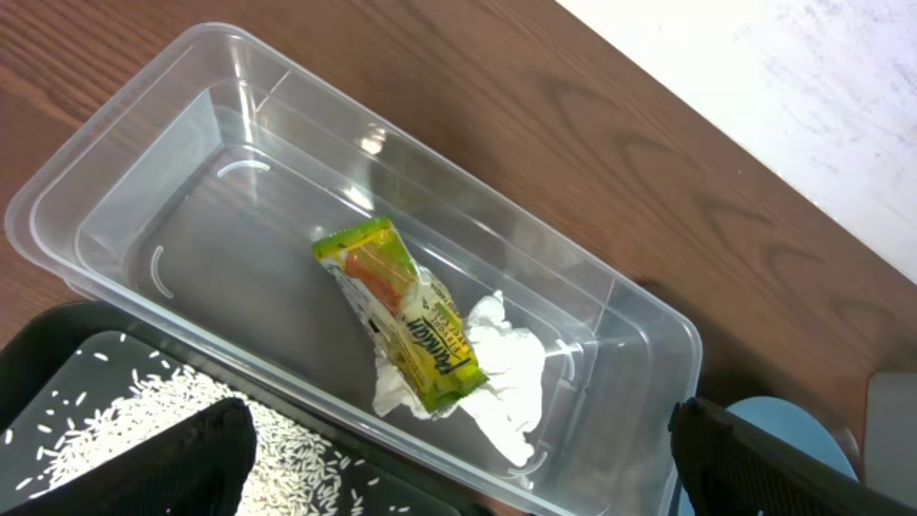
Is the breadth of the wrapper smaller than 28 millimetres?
no

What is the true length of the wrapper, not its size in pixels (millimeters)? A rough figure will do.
128 millimetres

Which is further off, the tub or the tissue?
the tissue

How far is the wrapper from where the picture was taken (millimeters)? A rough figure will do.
289 millimetres

